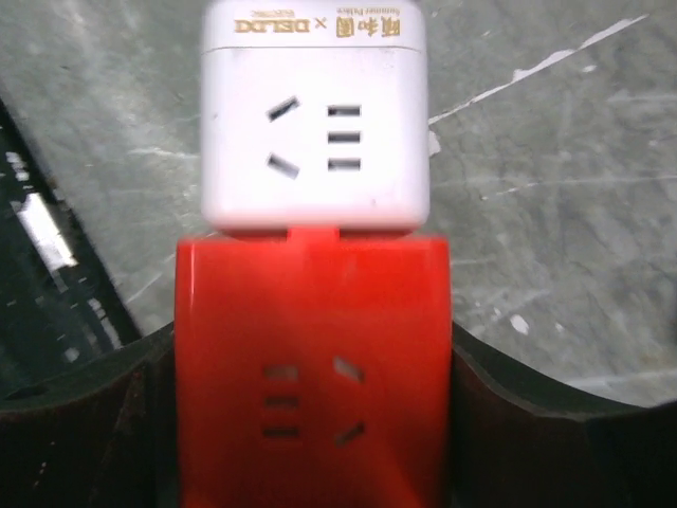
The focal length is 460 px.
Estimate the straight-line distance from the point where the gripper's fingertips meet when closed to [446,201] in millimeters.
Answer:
64

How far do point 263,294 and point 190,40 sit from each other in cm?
11.4

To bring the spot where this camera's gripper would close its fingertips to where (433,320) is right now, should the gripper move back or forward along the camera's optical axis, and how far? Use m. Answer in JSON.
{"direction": "back", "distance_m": 0.047}

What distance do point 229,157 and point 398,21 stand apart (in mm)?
52

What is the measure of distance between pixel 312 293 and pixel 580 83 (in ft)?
0.439

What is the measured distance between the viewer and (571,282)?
6.88 inches

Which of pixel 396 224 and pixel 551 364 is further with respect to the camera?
pixel 551 364

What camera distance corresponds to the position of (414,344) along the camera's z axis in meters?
0.100

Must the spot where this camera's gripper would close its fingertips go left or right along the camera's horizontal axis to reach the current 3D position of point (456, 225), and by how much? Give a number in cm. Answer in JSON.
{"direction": "right", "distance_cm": 5.1}

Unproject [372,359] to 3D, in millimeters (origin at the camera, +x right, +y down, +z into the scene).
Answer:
(7, 23, 99)

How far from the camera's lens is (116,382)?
7.9cm

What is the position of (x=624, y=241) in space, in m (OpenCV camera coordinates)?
(0.108, -0.005, 0.172)

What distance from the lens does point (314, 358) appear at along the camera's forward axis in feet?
0.321

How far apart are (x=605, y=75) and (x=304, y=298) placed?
143mm

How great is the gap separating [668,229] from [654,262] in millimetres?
14

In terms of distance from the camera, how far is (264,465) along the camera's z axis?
9.6cm

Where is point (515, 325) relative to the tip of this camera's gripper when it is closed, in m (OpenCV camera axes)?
(0.075, 0.010, 0.028)

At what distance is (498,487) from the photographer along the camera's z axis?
7.0 cm

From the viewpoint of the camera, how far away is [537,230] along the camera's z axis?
17.2 centimetres

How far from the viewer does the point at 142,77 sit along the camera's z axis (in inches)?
6.52

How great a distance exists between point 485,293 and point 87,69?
6.68 inches

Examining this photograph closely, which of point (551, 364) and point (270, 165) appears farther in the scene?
point (551, 364)

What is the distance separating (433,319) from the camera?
0.102 m

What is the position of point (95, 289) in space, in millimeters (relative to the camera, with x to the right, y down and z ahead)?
(-94, 14, 176)

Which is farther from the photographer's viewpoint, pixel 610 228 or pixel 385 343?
pixel 610 228
